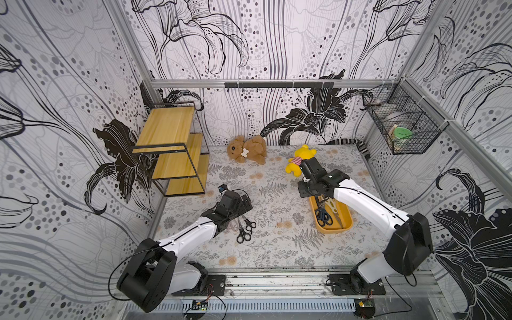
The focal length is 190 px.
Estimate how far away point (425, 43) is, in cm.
79.4
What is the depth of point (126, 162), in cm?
79.6
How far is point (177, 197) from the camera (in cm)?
102.2
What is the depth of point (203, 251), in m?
0.84
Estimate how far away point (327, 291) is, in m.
0.74
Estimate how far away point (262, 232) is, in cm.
89.0
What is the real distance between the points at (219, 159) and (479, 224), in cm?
111.3
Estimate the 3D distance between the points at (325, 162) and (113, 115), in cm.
103.5
